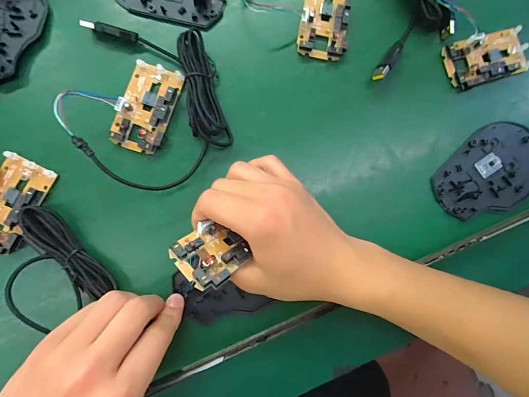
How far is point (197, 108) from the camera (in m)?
0.231
